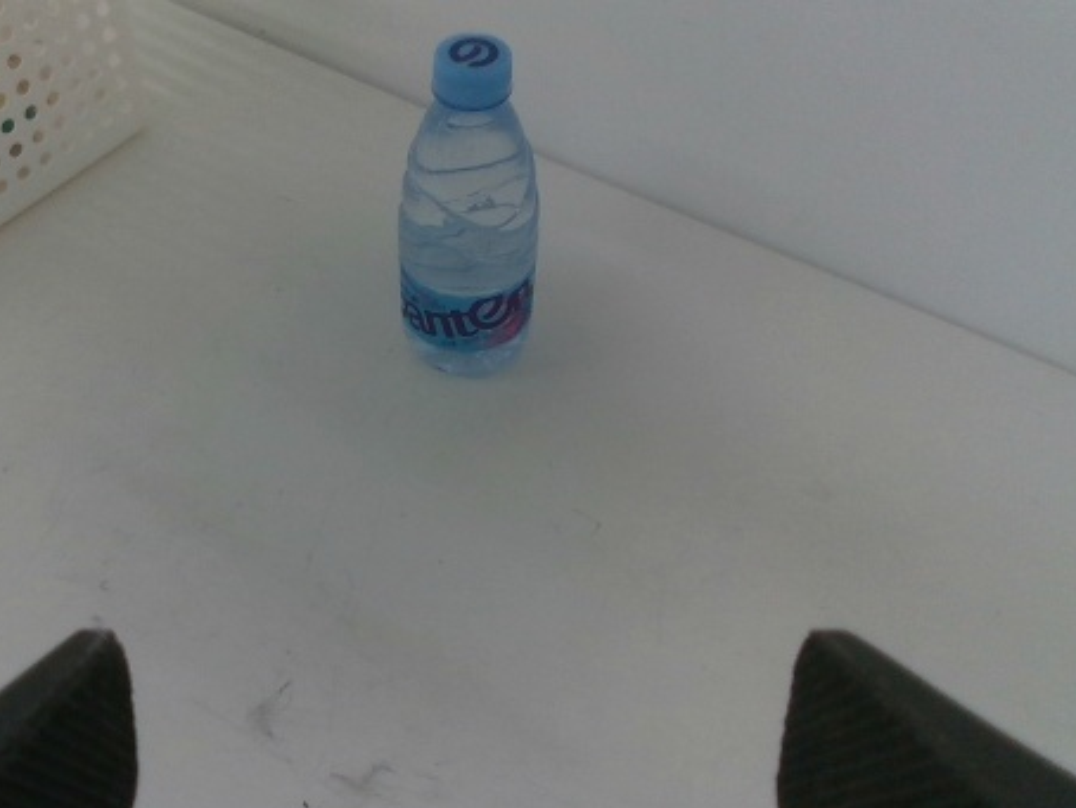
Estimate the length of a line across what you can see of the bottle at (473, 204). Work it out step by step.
Physical span ≈ 6.2 cm
Edge pixels: (399, 204), (539, 204)
Apparent span = 539 − 399 = 140 px
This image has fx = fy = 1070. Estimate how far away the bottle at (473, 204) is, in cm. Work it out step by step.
Distance = focal length × physical span / apparent span = 1070 × 6.2 / 140 = 47.4 cm
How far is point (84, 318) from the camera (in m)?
0.574
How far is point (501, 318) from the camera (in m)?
0.508
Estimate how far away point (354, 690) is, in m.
0.446
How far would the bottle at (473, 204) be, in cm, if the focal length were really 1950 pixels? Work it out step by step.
Distance = focal length × physical span / apparent span = 1950 × 6.2 / 140 = 86.4 cm
